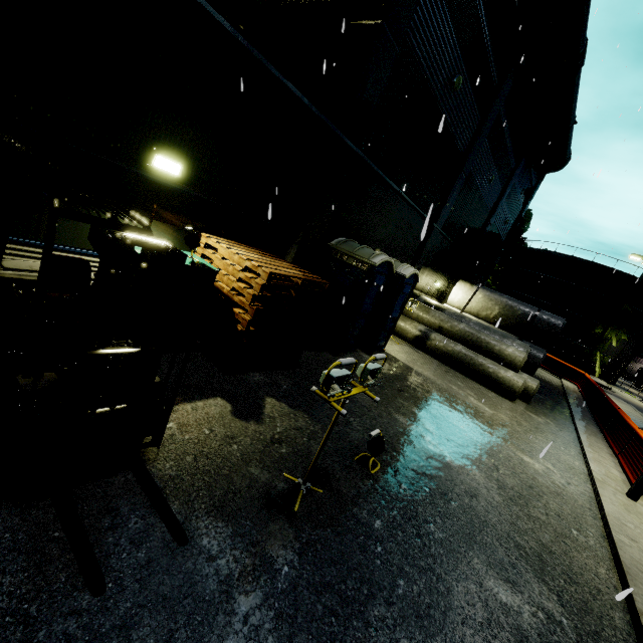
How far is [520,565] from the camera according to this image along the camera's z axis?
163 inches

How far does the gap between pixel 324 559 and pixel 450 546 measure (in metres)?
1.83

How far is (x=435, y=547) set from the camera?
12.6 ft

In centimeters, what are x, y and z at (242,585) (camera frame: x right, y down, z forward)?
(-64, 216, 263)

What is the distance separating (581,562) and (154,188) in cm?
892

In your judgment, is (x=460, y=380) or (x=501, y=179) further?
(x=501, y=179)

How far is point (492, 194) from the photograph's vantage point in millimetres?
18953

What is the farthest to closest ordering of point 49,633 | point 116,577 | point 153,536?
point 153,536 → point 116,577 → point 49,633

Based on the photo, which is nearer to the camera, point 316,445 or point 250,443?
point 250,443

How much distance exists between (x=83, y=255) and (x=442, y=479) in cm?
684

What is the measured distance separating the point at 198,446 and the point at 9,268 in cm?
284

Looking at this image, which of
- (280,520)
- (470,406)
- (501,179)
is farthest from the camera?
(501,179)

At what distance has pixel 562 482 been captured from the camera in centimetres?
700

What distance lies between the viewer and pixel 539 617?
3.50 meters

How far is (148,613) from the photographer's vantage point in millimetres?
2230

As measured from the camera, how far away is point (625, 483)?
8117 mm

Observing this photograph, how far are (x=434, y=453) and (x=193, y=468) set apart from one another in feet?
14.2

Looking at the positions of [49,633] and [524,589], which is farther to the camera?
[524,589]

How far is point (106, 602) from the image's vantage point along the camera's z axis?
220 cm

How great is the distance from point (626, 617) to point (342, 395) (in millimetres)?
4797

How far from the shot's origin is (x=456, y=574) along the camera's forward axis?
3596 mm

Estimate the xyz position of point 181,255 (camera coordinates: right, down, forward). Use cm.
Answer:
(-120, -56, 275)

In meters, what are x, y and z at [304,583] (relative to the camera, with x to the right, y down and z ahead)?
(-0.15, 2.31, 2.84)
